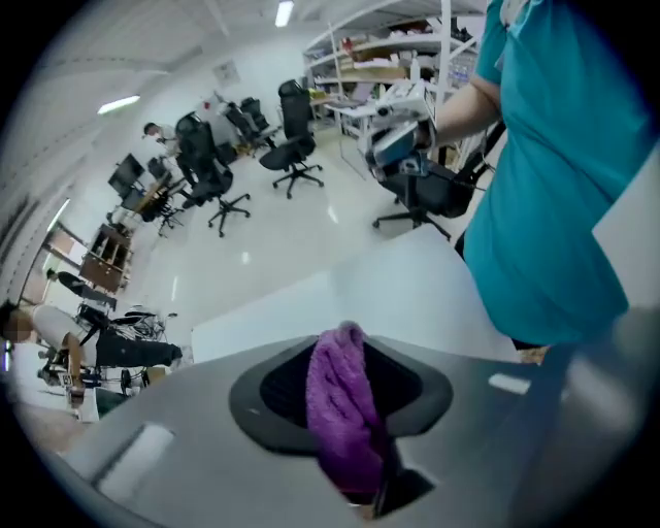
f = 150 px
Which is further off, the spot at pixel (x=207, y=317) or the spot at pixel (x=338, y=144)? Answer: the spot at pixel (x=338, y=144)
Which is further off, the spot at pixel (x=228, y=219) or the spot at pixel (x=232, y=260)? Answer: the spot at pixel (x=228, y=219)
Which is further off, the spot at pixel (x=276, y=192) or the spot at pixel (x=467, y=293)? Answer: the spot at pixel (x=276, y=192)
the camera and the spot at pixel (x=235, y=184) more than 1 metre apart? Reply YES or NO. Answer: YES
